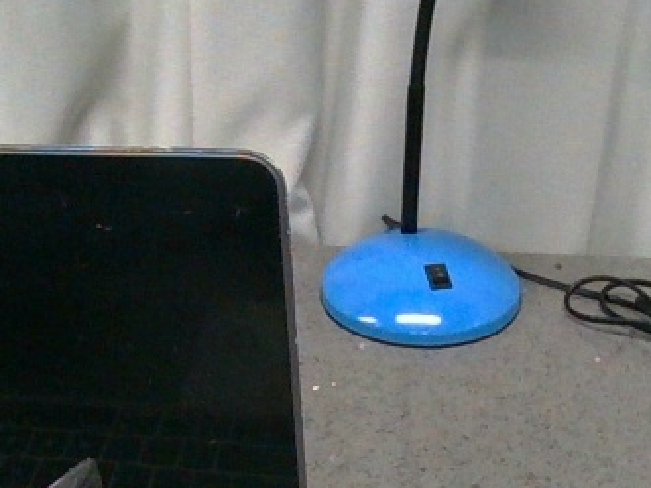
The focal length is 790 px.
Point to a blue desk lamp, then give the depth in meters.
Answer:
(421,284), 0.538 meters

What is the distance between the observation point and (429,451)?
424 mm

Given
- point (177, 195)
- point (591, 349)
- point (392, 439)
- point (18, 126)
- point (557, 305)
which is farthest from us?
point (18, 126)

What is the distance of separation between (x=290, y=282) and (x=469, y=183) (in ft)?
1.395

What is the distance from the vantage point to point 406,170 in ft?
1.875

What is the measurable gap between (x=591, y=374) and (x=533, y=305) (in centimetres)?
8.7

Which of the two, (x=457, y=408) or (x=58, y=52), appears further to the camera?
(x=58, y=52)

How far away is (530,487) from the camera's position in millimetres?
397

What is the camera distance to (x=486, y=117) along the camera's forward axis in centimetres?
59.1

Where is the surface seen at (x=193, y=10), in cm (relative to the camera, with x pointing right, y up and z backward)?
(-9.1, 16.1, -55.9)

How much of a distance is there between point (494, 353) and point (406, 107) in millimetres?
181

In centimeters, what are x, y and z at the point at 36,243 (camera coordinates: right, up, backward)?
(-7.7, 0.0, -21.1)

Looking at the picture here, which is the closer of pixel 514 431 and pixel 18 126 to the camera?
pixel 514 431

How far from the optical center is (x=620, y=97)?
59.2 centimetres

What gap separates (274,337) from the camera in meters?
0.222

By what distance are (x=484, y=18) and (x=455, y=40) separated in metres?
0.025

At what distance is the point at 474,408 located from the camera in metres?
0.458

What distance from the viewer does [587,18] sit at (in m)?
0.559
